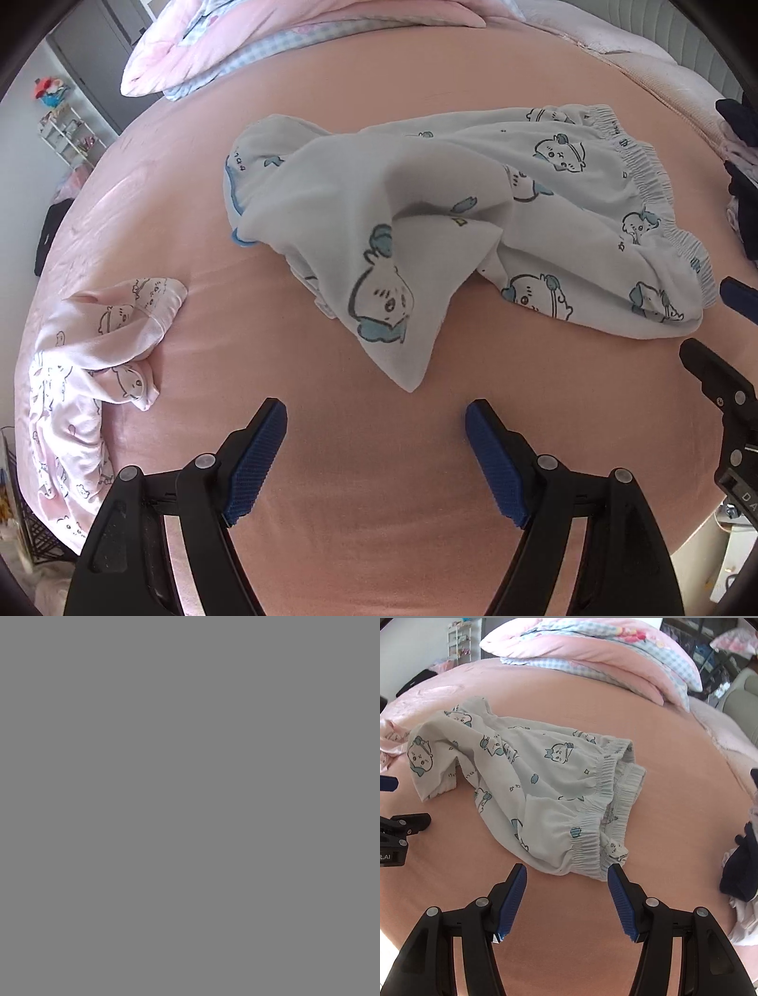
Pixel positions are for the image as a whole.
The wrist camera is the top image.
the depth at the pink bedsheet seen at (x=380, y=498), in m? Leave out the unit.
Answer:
0.12
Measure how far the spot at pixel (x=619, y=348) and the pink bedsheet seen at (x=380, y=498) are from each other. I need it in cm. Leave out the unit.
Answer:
15
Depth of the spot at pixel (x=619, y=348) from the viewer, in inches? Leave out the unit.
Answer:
5
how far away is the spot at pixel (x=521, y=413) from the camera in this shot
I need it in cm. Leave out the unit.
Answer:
12
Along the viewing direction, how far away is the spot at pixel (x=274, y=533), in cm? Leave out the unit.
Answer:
12
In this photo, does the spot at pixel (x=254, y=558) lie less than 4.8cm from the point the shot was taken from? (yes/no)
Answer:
No.
